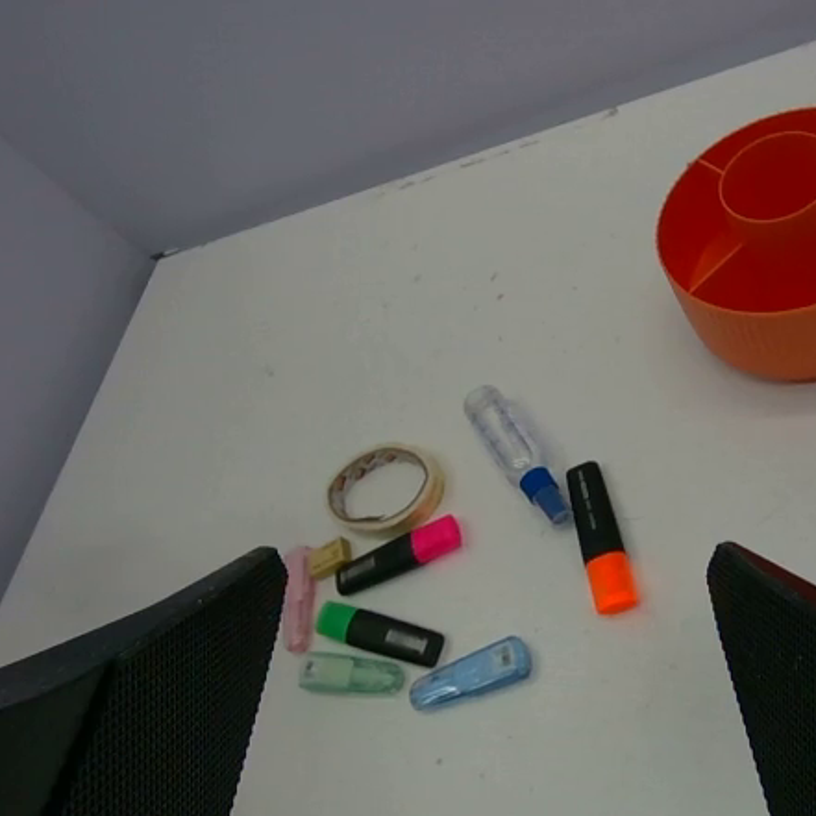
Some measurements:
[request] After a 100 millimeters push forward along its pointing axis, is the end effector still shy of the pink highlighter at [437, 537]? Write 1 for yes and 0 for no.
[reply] 1
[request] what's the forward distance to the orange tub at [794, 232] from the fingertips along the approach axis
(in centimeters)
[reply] Around 26.1 centimeters to go.
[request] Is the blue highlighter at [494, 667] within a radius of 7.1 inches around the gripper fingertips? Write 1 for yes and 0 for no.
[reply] 0
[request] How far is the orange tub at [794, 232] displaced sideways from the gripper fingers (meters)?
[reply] 0.158 meters right to line up with the orange tub at [794, 232].
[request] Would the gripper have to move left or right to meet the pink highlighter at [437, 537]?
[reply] Left.
